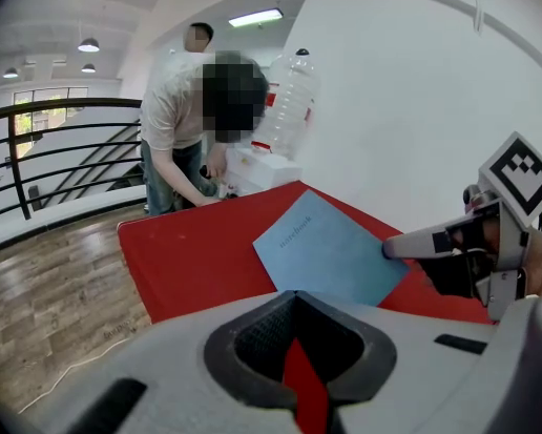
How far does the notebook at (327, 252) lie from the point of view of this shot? 20.0 centimetres
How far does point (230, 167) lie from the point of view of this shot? 72.9 centimetres
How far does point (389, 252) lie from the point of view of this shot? 14.0 centimetres
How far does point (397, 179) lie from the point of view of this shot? 57.7 centimetres
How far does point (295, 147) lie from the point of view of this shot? 80.4 centimetres
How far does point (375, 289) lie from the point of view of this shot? 14.9 centimetres
